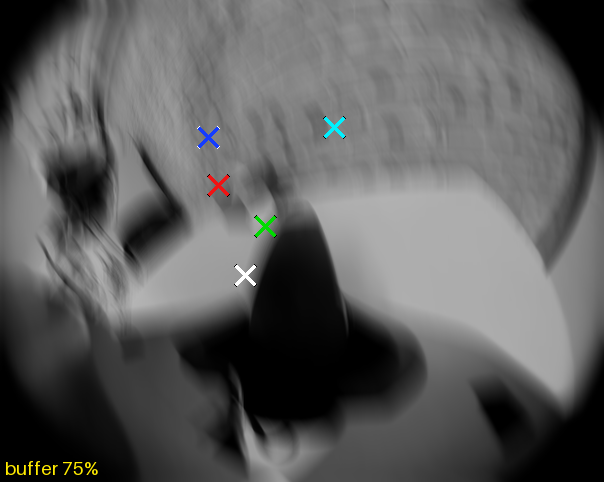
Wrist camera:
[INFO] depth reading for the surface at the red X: 61 cm
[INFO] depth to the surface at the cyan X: 31 cm
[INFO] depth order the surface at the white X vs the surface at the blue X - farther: the surface at the blue X
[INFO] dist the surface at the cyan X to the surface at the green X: 30 cm
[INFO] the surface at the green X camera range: 28 cm
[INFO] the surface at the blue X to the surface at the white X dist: 56 cm
